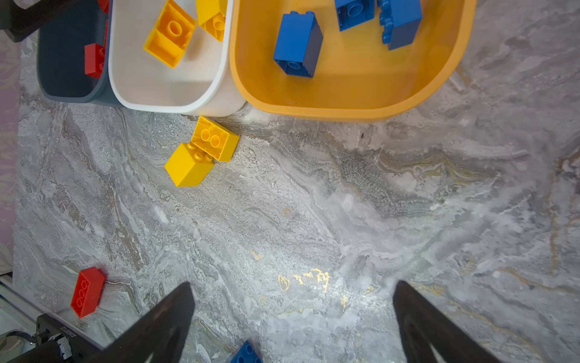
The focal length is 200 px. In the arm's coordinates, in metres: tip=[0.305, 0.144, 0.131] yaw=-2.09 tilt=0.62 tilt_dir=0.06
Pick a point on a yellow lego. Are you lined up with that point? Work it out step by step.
Yellow lego: at (170, 35)
Going straight down, the gripper lands at: (332, 235)
Error right in the image ≈ -0.169 m
Error up in the image ≈ 0.203 m
Image right, in the arm's axes = (cos(yaw), sin(yaw)) = (cos(-2.09), sin(-2.09)) = (-0.496, -0.868)
Image up, in the arm's axes = (-sin(yaw), cos(yaw)) = (0.868, -0.496)
Move = error right × image right + error up × image up = -0.169 × (-0.496, -0.868) + 0.203 × (0.868, -0.496) = (0.260, 0.046) m
Target = tip + move = (0.305, 0.144) + (0.260, 0.046) = (0.565, 0.190) m
Distance to move = √(0.260² + 0.046²) = 0.264 m
Lined up (within 0.02 m)? 0.264 ≥ 0.02, so no
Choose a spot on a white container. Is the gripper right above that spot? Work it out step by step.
White container: at (194, 88)
Going straight down, the gripper lands at: (332, 235)
Error right in the image ≈ -0.175 m
Error up in the image ≈ 0.165 m
Image right, in the arm's axes = (cos(yaw), sin(yaw)) = (cos(-2.09), sin(-2.09)) = (-0.496, -0.868)
Image up, in the arm's axes = (-sin(yaw), cos(yaw)) = (0.868, -0.496)
Move = error right × image right + error up × image up = -0.175 × (-0.496, -0.868) + 0.165 × (0.868, -0.496) = (0.230, 0.070) m
Target = tip + move = (0.305, 0.144) + (0.230, 0.070) = (0.535, 0.214) m
Distance to move = √(0.230² + 0.070²) = 0.240 m
Lined up (within 0.02 m)? 0.240 ≥ 0.02, so no
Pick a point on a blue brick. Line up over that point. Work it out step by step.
Blue brick: at (299, 43)
Going straight down, the gripper lands at: (332, 235)
Error right in the image ≈ -0.020 m
Error up in the image ≈ 0.164 m
Image right, in the arm's axes = (cos(yaw), sin(yaw)) = (cos(-2.09), sin(-2.09)) = (-0.496, -0.868)
Image up, in the arm's axes = (-sin(yaw), cos(yaw)) = (0.868, -0.496)
Move = error right × image right + error up × image up = -0.020 × (-0.496, -0.868) + 0.164 × (0.868, -0.496) = (0.152, -0.064) m
Target = tip + move = (0.305, 0.144) + (0.152, -0.064) = (0.457, 0.080) m
Distance to move = √(0.152² + (-0.064)²) = 0.165 m
Lined up to begin with (within 0.02 m)? 0.165 ≥ 0.02, so no
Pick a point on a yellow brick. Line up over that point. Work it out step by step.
Yellow brick: at (190, 164)
Going straight down, the gripper lands at: (332, 235)
Error right in the image ≈ -0.153 m
Error up in the image ≈ 0.069 m
Image right, in the arm's axes = (cos(yaw), sin(yaw)) = (cos(-2.09), sin(-2.09)) = (-0.496, -0.868)
Image up, in the arm's axes = (-sin(yaw), cos(yaw)) = (0.868, -0.496)
Move = error right × image right + error up × image up = -0.153 × (-0.496, -0.868) + 0.069 × (0.868, -0.496) = (0.136, 0.099) m
Target = tip + move = (0.305, 0.144) + (0.136, 0.099) = (0.441, 0.243) m
Distance to move = √(0.136² + 0.099²) = 0.168 m
Lined up to begin with (within 0.02 m)? 0.168 ≥ 0.02, so no
